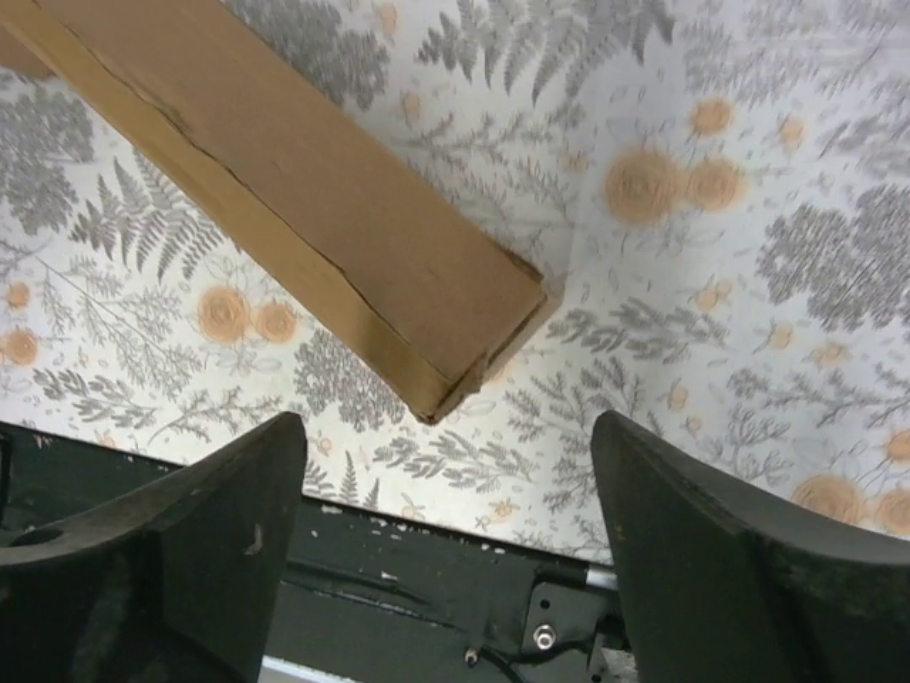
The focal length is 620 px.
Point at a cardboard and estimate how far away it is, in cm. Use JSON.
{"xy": [408, 283], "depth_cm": 20.1}
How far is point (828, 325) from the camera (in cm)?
35.5
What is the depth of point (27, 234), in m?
0.458
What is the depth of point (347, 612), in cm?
42.5
